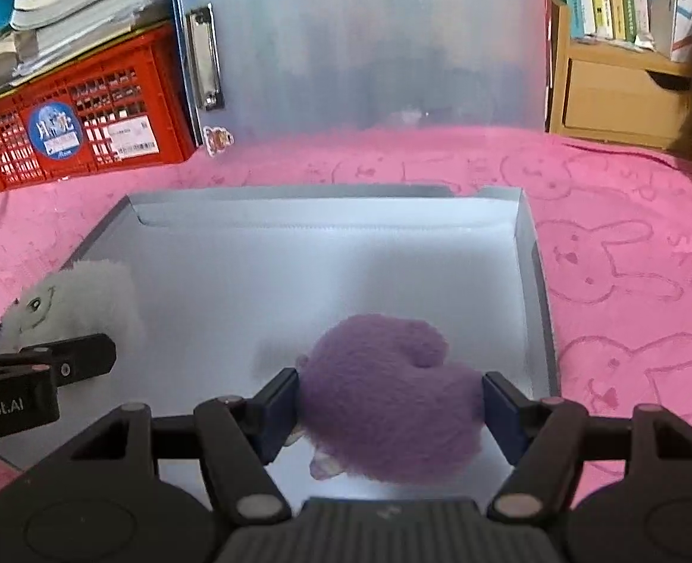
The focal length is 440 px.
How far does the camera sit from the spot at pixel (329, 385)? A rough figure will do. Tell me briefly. Close to 0.13 m.
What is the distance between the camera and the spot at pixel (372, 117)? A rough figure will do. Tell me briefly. The spot at pixel (372, 117) sits about 0.39 m away.
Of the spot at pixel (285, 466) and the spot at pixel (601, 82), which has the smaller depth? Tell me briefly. Going with the spot at pixel (285, 466).
